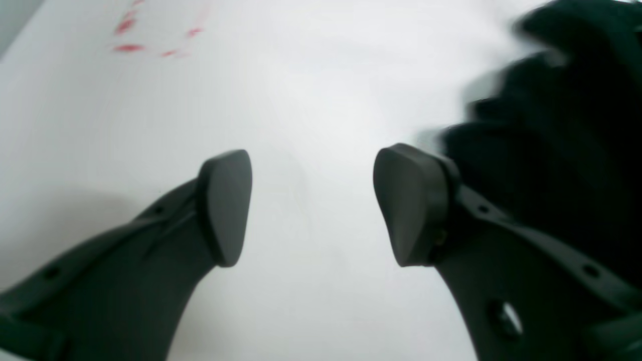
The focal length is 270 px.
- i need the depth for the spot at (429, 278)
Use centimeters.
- 18.6 cm
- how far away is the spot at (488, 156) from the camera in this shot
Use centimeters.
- 20.7 cm
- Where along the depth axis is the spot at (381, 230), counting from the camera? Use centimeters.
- 20.0 cm
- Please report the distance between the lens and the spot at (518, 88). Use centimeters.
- 24.9 cm
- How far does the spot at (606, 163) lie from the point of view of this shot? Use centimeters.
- 21.3 cm
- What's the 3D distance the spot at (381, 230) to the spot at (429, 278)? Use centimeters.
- 4.5 cm
